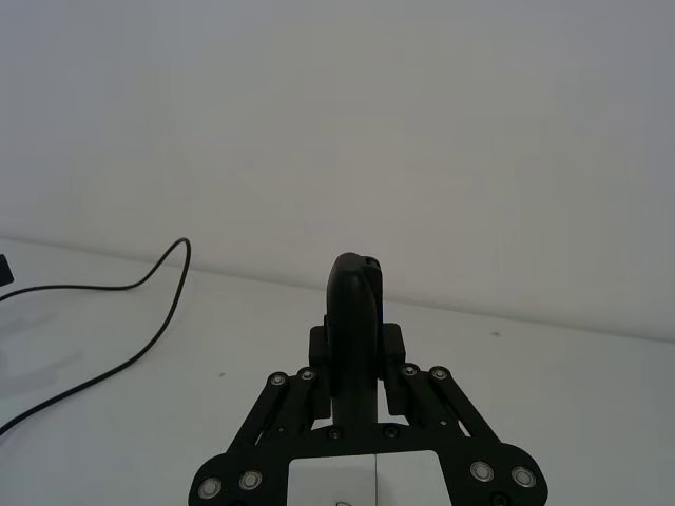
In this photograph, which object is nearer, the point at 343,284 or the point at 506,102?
the point at 343,284

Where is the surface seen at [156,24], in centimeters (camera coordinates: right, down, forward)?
(-20.2, -25.3, 45.4)

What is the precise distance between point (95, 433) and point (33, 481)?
0.136 ft

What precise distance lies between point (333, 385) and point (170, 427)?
212 millimetres

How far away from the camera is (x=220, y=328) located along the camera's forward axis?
41.6cm

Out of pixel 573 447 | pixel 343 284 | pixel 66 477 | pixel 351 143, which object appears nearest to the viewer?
pixel 343 284

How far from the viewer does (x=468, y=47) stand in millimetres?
388

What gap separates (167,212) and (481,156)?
15.85 inches

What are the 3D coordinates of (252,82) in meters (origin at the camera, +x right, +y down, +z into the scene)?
(-0.095, -0.187, 0.453)

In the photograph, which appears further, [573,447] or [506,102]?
[506,102]

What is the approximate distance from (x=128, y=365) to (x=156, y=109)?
30.6 centimetres

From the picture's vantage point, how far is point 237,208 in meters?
0.525

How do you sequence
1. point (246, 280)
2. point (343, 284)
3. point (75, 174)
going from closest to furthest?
point (343, 284) < point (246, 280) < point (75, 174)

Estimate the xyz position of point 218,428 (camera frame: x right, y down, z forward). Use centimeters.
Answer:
(-9.0, 13.2, 30.9)

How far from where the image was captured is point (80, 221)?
603mm

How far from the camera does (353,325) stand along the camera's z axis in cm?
14.9

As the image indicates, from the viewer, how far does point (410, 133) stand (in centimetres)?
43.4

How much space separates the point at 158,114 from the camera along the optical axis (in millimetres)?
498

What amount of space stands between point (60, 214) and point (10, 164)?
96 millimetres

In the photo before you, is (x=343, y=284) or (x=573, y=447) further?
(x=573, y=447)

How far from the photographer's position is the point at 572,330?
434mm

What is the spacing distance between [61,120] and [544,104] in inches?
22.78

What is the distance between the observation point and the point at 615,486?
0.912 feet
